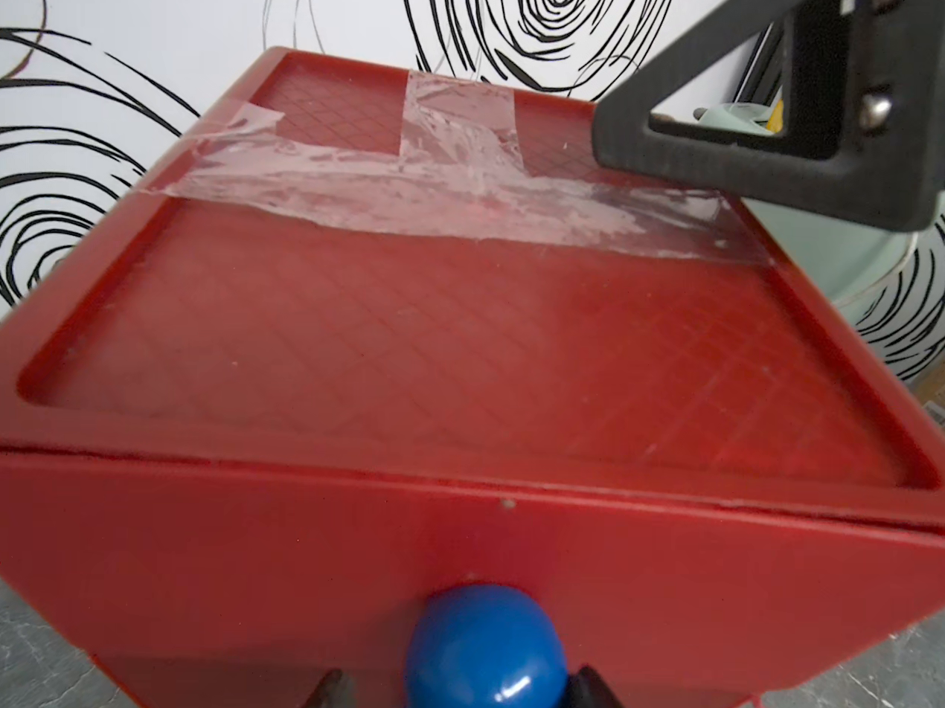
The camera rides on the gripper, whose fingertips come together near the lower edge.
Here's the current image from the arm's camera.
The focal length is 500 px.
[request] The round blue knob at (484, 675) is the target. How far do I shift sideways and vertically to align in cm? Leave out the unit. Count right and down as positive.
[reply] (0.4, -1.4)
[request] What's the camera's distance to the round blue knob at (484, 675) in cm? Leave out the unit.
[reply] 8.1
